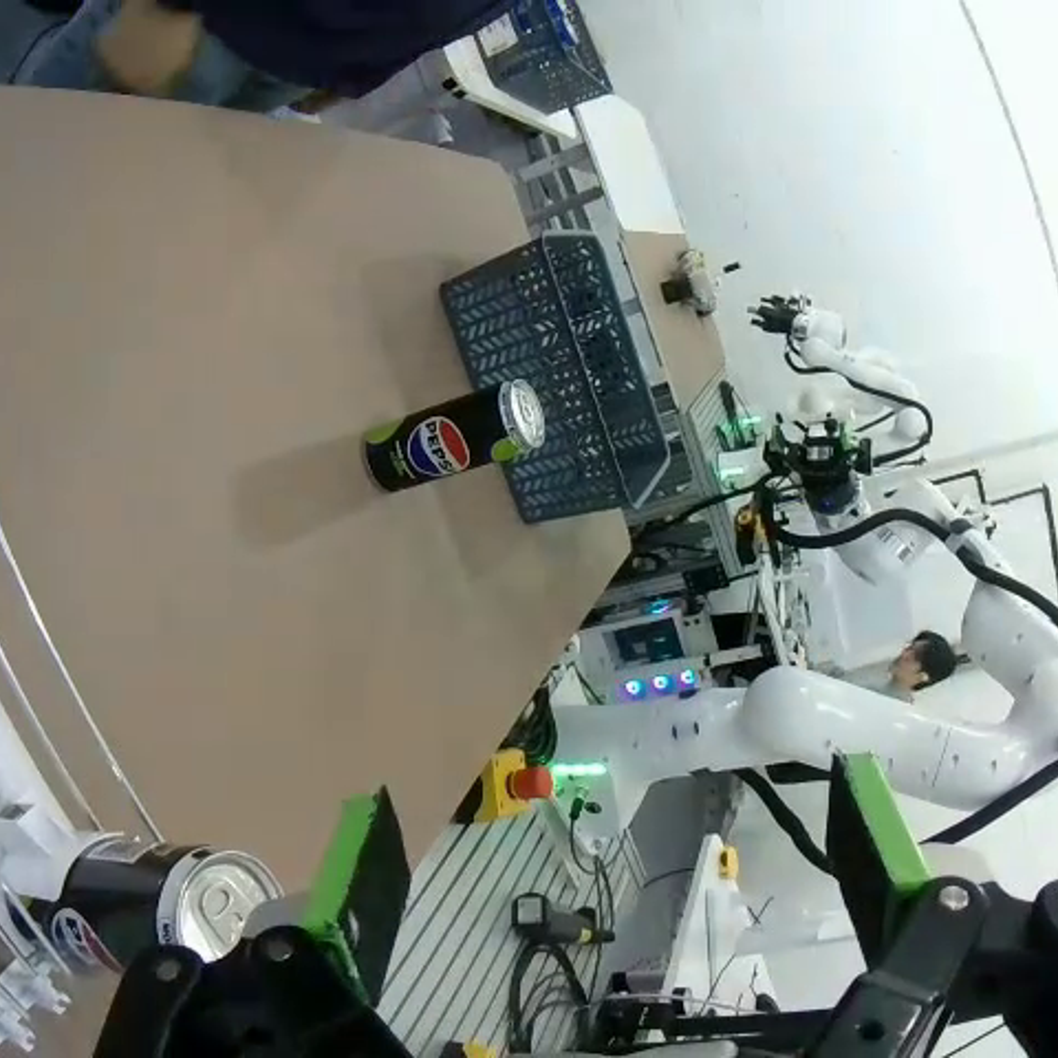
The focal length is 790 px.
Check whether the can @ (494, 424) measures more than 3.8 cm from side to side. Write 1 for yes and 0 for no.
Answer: 1
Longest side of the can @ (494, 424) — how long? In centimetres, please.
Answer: I'd say 14.7 cm.
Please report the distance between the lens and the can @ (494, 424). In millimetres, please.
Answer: 580 mm, roughly.
